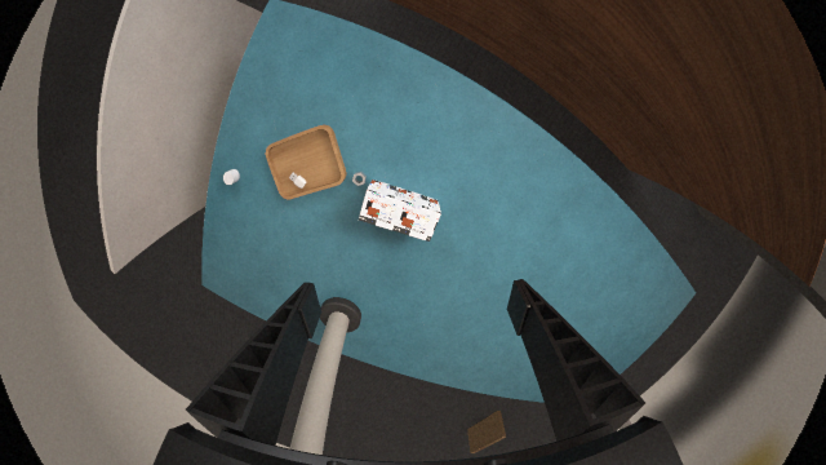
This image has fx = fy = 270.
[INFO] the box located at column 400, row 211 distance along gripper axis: 264mm
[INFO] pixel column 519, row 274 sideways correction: right 213mm
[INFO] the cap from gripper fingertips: 439mm
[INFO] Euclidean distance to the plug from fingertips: 364mm
